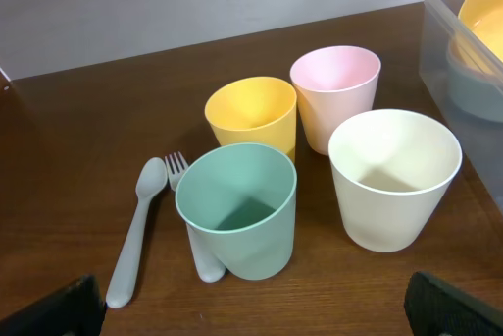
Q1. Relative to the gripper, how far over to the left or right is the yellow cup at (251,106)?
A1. Left 6 mm

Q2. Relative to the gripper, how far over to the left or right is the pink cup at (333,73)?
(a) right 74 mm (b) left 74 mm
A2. (a)

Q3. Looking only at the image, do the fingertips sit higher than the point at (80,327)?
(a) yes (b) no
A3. (a)

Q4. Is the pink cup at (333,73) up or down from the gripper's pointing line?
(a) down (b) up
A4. (b)

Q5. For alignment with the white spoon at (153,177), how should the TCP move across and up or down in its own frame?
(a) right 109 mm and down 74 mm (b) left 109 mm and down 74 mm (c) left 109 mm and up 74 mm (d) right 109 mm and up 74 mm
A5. (b)

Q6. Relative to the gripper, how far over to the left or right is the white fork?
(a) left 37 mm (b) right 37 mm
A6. (a)

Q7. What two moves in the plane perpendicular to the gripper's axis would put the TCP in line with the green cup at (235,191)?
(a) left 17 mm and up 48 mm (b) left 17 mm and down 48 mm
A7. (b)

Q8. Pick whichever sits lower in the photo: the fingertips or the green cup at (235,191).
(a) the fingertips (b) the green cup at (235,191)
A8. (a)

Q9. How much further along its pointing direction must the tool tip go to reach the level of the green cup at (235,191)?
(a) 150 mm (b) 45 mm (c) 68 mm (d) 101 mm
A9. (a)

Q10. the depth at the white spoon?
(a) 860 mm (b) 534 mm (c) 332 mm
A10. (c)

